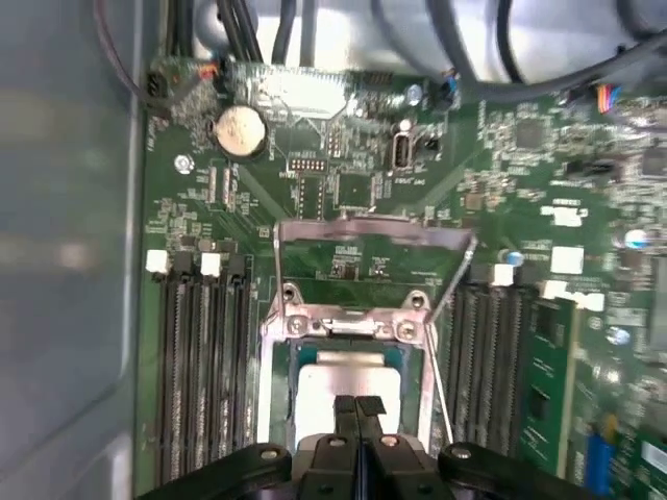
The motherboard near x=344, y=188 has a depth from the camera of 0.178 metres.
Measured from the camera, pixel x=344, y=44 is 0.188 metres away.
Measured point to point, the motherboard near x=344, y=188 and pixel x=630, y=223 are 0.130 metres apart.
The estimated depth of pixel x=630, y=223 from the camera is 0.184 metres.
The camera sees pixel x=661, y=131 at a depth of 0.182 metres.
